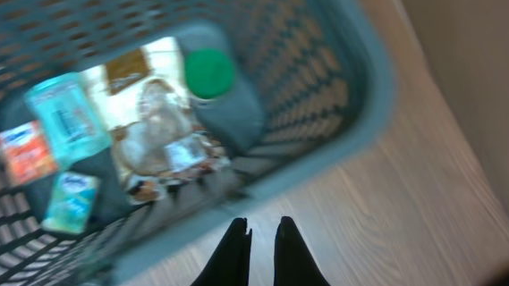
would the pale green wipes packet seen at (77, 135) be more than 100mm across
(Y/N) N
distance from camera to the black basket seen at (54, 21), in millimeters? 325
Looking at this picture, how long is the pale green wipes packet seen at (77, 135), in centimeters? 12.2
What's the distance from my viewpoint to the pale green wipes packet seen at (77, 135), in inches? 15.6
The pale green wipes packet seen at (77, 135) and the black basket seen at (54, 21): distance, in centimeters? 14.9
